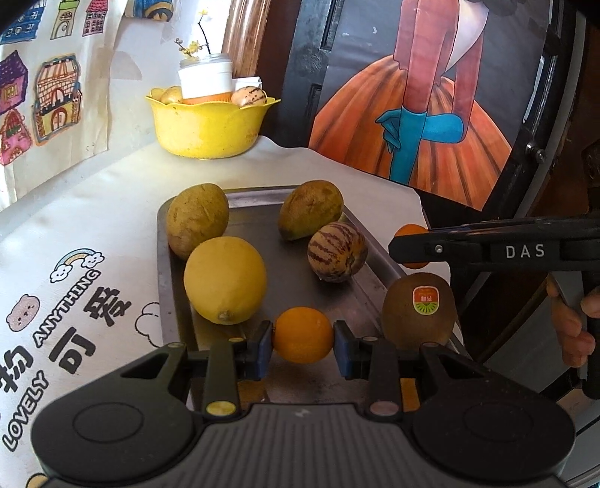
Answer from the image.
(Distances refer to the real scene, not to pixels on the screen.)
Point column 252, row 185 and point column 266, row 169 are 65 mm apart.
A straight line from point column 536, row 283 to point column 483, row 244 would be 768 mm long.
The z-distance from the camera to point column 483, row 244 is 113 mm.
In the real scene, point column 117, row 236 and point column 260, row 362 are separated by 216 mm, point to point.
Measured from the camera, point column 216, row 74 is 321 mm away.
Relative to the camera, point column 117, row 236 sits at a depth of 230 mm.
The range from the camera to point column 252, row 185 is 357 mm.
